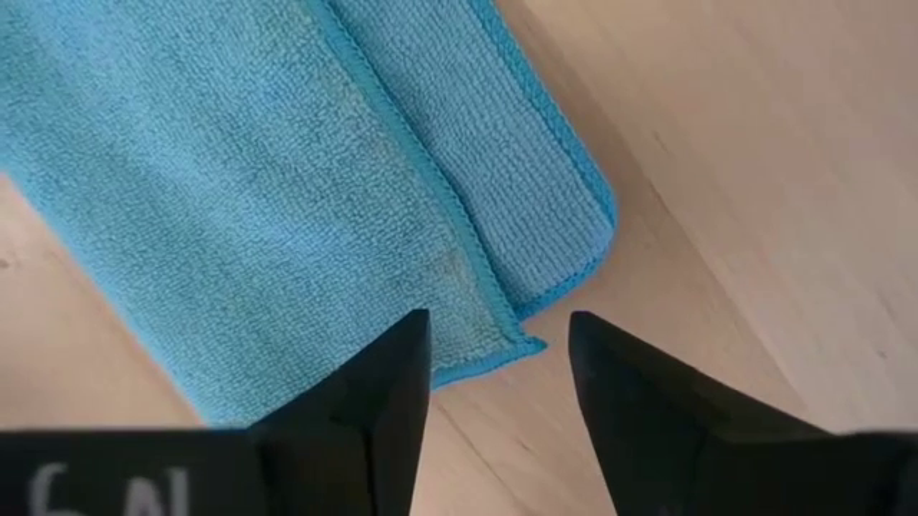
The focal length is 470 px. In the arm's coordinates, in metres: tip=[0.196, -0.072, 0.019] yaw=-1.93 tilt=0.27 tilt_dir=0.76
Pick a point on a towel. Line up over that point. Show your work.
Towel: pixel (253, 202)
Spot straight below the gripper: (516, 296)
Error right in the picture ~ -0.086 m
Error up in the picture ~ 0.025 m
Picture right, in the arm's axes = (cos(yaw), sin(yaw)) = (cos(-1.93), sin(-1.93)) = (-0.352, -0.936)
Picture up, in the arm's axes = (-sin(yaw), cos(yaw)) = (0.936, -0.352)
Move = error right * picture right + error up * picture up = -0.086 * (-0.352, -0.936) + 0.025 * (0.936, -0.352) = (0.054, 0.072) m
New position = tip + move = (0.196, -0.072) + (0.054, 0.072) = (0.250, 0.000) m
Distance to move = sqrt(0.054**2 + 0.072**2) = 0.090 m
Lined up to begin with (within 0.02 m)? 0.090 >= 0.02, so no
